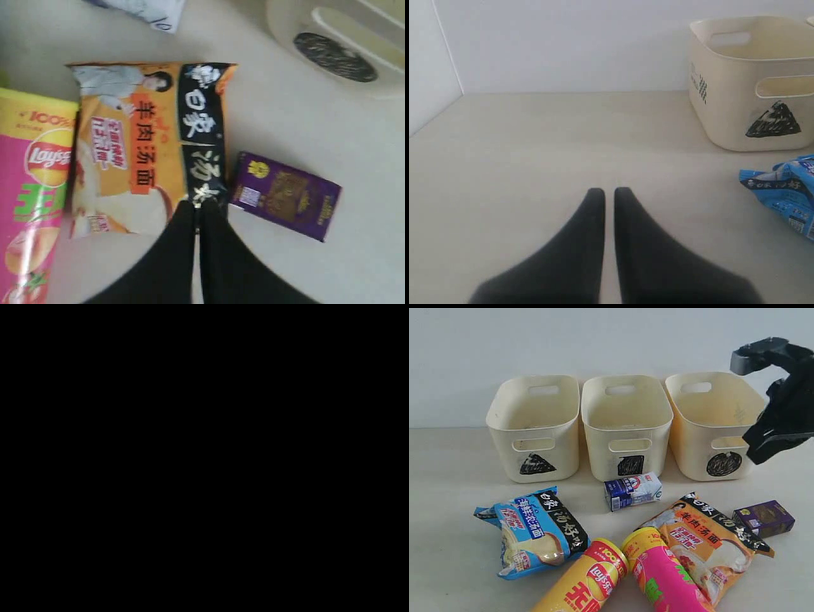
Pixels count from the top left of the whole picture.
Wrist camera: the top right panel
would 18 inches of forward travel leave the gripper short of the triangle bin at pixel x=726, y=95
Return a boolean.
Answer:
False
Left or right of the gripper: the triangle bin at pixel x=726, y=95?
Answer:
I'm going with right.
